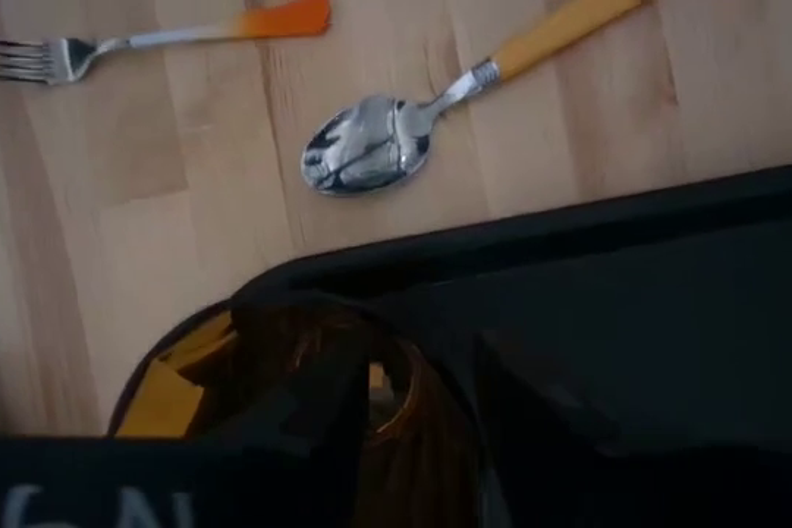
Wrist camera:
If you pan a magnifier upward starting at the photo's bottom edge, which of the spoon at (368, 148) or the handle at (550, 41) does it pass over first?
the spoon
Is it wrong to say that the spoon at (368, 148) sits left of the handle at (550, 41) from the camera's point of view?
no
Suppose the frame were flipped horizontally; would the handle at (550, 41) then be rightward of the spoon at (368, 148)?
no
